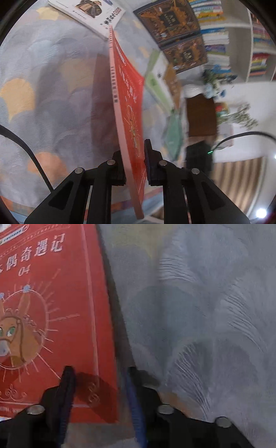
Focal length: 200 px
Camera distance of the spot at pixel (244, 421) (cm)?
9.3
Compute the depth of the spot at pixel (98, 442) in camera coordinates. Report lengths in cm.
15.2
Which of the two, the spot at pixel (170, 330) or the spot at pixel (240, 249), is further from the camera?
spot at pixel (170, 330)
Could you estimate how far the spot at pixel (223, 270) is from the camera (cm)?
9.5
Find the depth of the spot at pixel (176, 339). Report lengths in cm.
11.3
